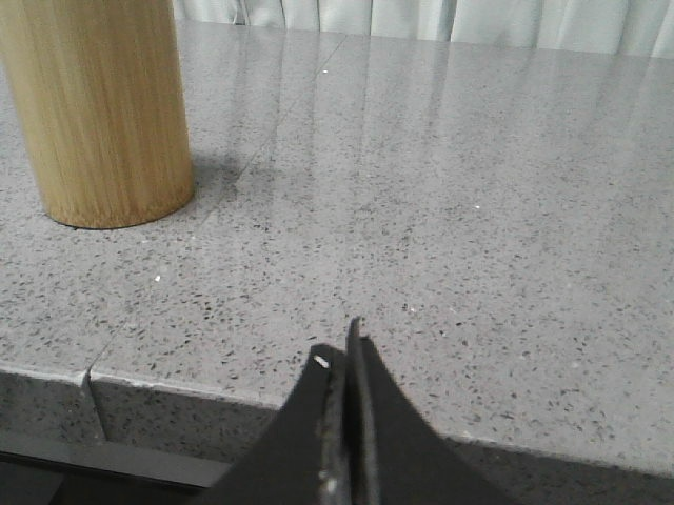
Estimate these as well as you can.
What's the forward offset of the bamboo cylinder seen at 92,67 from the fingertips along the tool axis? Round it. 14 cm
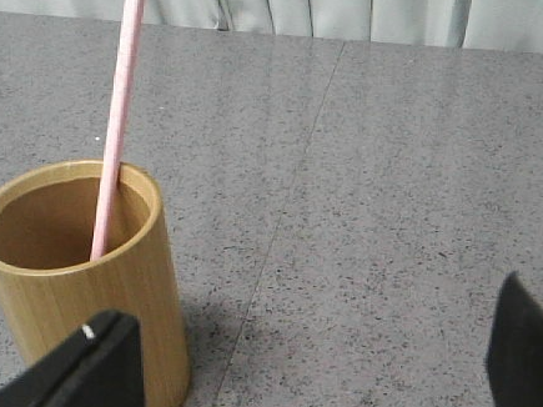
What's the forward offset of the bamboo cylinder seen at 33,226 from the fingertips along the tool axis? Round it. 18 cm
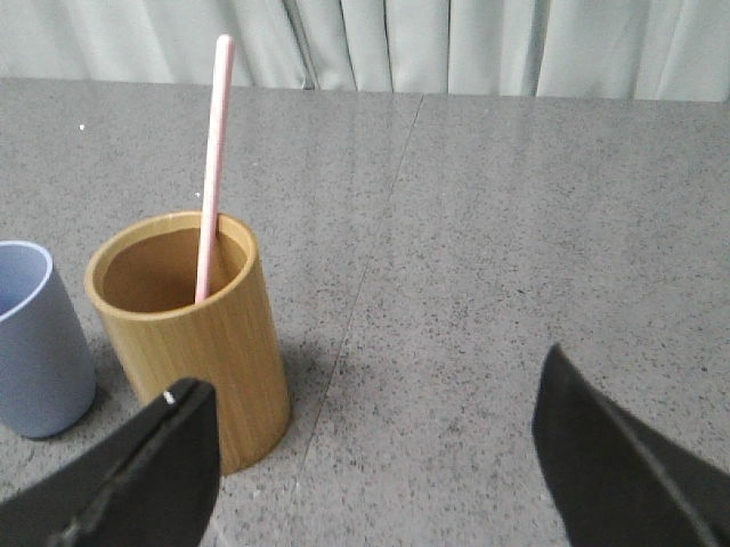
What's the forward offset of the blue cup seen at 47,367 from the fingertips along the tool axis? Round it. 18 cm
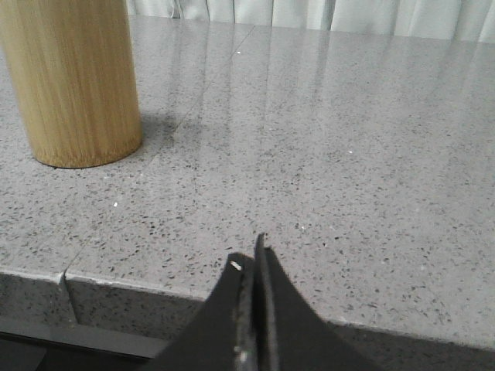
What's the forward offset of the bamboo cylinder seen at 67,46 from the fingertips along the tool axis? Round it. 14 cm
